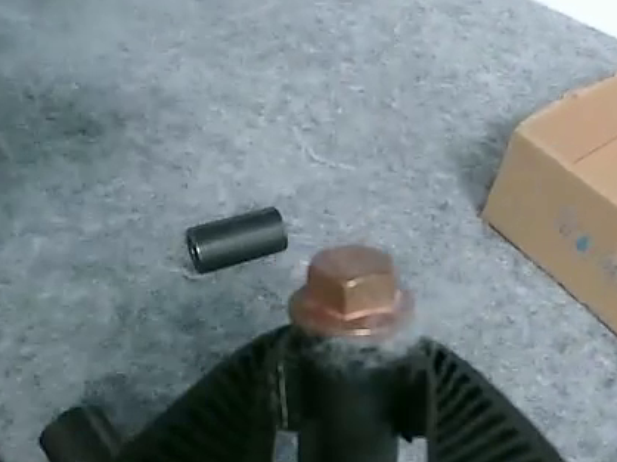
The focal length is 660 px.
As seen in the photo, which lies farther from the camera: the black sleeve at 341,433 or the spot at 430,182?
spot at 430,182
